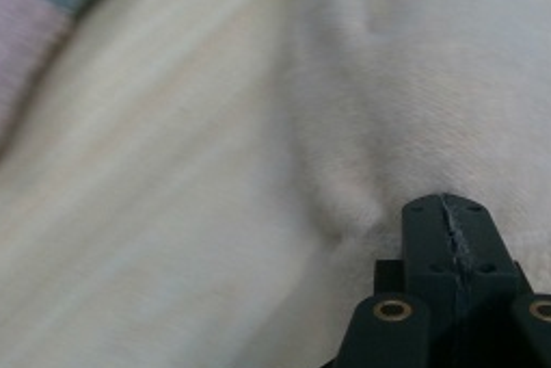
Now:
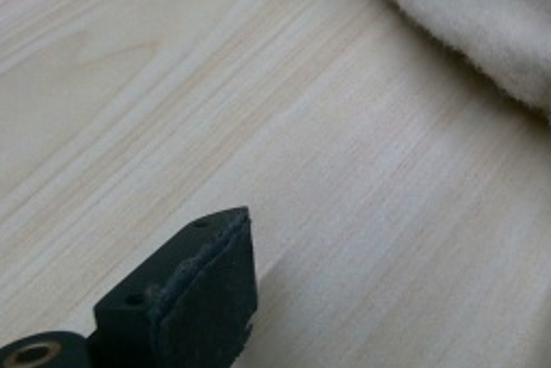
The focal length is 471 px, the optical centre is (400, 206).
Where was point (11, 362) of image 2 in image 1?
on the gripper
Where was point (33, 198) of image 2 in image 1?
out of view
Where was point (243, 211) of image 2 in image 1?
on the gripper
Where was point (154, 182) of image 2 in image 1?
out of view
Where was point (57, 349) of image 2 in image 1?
on the gripper
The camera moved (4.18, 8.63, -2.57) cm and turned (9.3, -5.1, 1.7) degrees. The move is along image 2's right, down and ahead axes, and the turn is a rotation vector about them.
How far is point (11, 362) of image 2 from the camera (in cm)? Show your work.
Match in image 1: it moves with the camera, so can't triangulate
Depth: about 5.8 cm
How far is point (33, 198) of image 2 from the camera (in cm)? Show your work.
Match in image 1: out of view, so can't triangulate
Depth: about 11.6 cm
